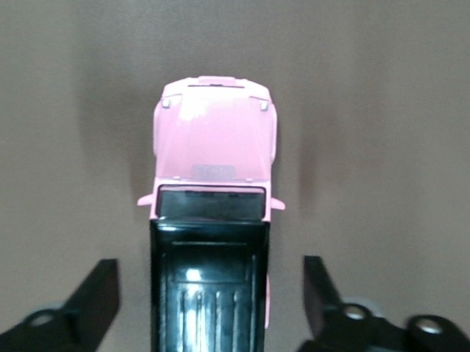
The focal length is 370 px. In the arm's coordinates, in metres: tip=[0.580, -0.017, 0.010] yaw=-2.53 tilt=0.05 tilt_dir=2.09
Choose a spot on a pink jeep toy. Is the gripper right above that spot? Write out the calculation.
Pink jeep toy: pixel (213, 184)
Going straight down, the gripper lands at: (212, 270)
Error right in the image ≈ 0.002 m
Error up in the image ≈ 0.045 m
Image right, in the arm's axes = (cos(yaw), sin(yaw)) = (cos(-2.53), sin(-2.53)) = (-0.819, -0.574)
Image up, in the arm's axes = (-sin(yaw), cos(yaw)) = (0.574, -0.819)
Move = error right · image right + error up · image up = 0.002 · (-0.819, -0.574) + 0.045 · (0.574, -0.819) = (0.024, -0.038) m
Target = tip + move = (0.580, -0.017) + (0.024, -0.038) = (0.604, -0.055) m
Length of the move = √(0.024² + (-0.038)²) = 0.045 m
Lined up (within 0.02 m)? 0.045 ≥ 0.02, so no
